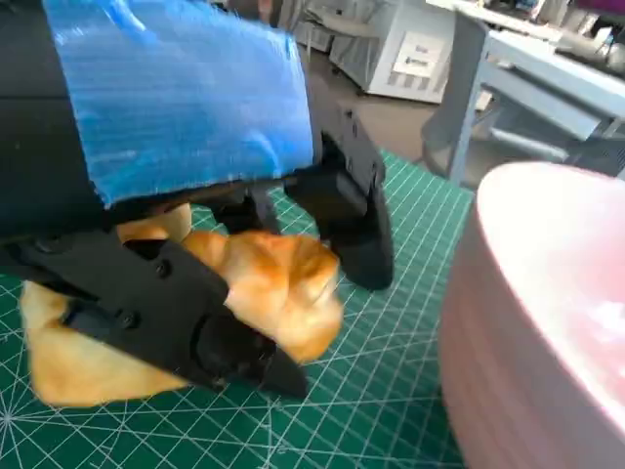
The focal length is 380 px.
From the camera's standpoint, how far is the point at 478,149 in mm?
1149

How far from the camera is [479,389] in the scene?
103mm

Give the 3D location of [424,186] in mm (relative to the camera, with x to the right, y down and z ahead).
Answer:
(102, -46, 344)

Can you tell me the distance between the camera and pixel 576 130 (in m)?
1.077

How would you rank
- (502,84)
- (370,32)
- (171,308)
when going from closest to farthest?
(171,308) < (502,84) < (370,32)

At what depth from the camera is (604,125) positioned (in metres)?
1.043

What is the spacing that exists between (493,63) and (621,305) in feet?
4.472

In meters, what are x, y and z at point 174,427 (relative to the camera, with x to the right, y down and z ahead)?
(-0.049, 0.068, 0.136)

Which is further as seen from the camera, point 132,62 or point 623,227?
point 623,227

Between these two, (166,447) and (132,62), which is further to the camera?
(166,447)

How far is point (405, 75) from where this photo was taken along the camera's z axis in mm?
2777

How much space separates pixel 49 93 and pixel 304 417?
140 millimetres

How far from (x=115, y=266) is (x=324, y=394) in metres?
0.117

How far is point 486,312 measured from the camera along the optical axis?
3.90 inches

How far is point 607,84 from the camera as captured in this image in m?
1.092

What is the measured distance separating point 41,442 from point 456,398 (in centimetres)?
13.3

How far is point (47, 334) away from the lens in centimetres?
7.6

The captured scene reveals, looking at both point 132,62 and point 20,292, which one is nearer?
point 132,62

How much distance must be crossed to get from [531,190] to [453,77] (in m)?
1.002

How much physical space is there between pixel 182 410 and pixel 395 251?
6.49 inches

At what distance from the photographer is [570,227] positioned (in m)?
0.182

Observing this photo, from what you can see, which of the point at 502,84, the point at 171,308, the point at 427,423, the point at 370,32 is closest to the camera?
the point at 171,308

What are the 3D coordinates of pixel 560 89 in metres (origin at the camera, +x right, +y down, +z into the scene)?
(0.739, -0.438, 1.125)
